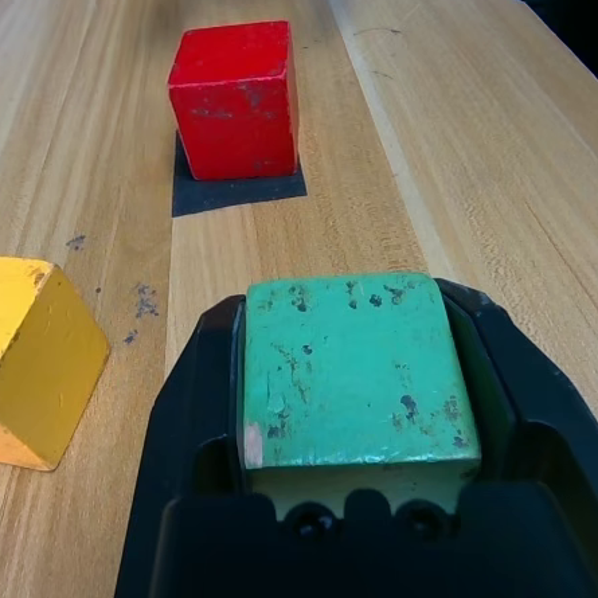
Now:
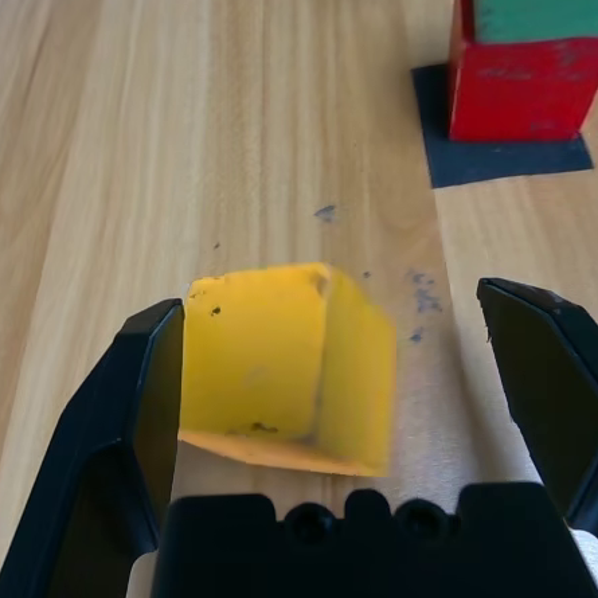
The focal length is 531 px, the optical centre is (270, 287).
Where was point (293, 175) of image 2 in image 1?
[56, 214]
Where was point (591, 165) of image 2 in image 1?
[305, 193]
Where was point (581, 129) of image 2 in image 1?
[298, 165]
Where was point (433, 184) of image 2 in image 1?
[173, 214]
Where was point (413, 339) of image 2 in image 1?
[126, 341]
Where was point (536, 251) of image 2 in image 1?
[248, 261]
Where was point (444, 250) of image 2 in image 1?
[170, 266]
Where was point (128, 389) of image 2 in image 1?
on the gripper
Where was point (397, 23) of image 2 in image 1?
hidden
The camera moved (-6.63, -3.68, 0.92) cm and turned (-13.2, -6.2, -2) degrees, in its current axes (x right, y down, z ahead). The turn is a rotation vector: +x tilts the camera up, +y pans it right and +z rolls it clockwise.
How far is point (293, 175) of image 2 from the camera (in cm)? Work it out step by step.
In image 1: (56, 214)
Lens distortion: small
Corrected for the turn = (56, 214) rotated by (13.2, 6.2, 2) degrees = (114, 81)
Disparity in x = 114 - 293 = -179 px
Pixels from centre = 114 - 270 = -156 px
Depth = (focal length * move right - pixels from centre * move ahead) / disparity = (531 * (-6.63) - (-156) * 0.92) / (-179) = (-3520.53 - (-143.52)) / (-179) = -3377.01 / (-179) = 18.9 cm
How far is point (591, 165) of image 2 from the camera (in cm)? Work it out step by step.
In image 1: (305, 193)
Lens distortion: small
Corrected for the turn = (305, 193) rotated by (13.2, 6.2, 2) degrees = (374, 59)
Disparity in x = 374 - 591 = -217 px
Pixels from centre = 374 - 270 = 104 px
Depth = (focal length * move right - pixels from centre * move ahead) / disparity = (531 * (-6.63) - 104 * 0.92) / (-217) = (-3520.53 - 95.68) / (-217) = -3616.21 / (-217) = 16.7 cm
